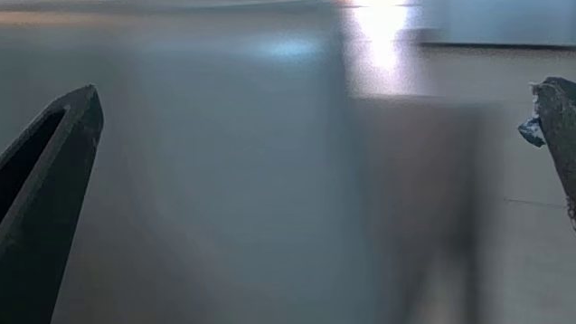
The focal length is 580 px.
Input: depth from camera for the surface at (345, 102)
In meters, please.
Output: 0.255 m
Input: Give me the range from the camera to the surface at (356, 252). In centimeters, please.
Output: 28.3 cm
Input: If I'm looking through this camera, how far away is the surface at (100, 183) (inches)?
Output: 13.1 in
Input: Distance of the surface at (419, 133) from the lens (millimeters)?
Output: 584 mm
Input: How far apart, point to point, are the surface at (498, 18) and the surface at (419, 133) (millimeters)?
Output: 1867 mm
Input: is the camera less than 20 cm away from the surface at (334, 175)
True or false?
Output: false
